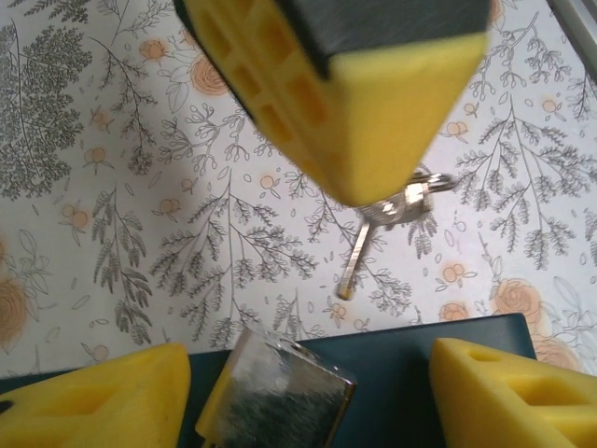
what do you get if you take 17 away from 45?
twenty-eight (28)

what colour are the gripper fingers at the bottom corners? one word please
yellow

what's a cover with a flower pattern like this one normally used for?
protecting or decorating a surface

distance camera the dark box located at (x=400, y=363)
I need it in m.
around 0.10 m

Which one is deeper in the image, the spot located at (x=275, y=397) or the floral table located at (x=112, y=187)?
the floral table

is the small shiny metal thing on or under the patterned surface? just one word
on

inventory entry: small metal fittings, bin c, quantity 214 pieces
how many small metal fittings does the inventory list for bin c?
the inventory lists 214 pieces.

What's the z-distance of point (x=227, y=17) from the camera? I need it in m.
around 0.07 m

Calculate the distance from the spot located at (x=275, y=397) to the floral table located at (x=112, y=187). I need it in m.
around 0.21 m

